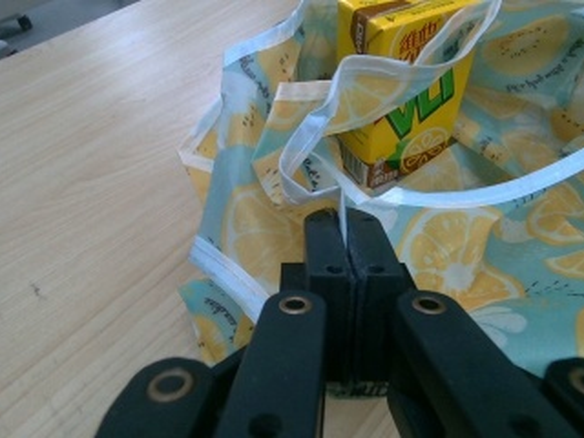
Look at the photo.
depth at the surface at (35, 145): 12.5 inches
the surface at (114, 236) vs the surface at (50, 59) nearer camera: the surface at (114, 236)
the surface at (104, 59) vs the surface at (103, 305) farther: the surface at (104, 59)
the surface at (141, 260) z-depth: 9.4 inches
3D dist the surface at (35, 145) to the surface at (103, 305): 6.9 inches
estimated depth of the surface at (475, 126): 10.2 inches
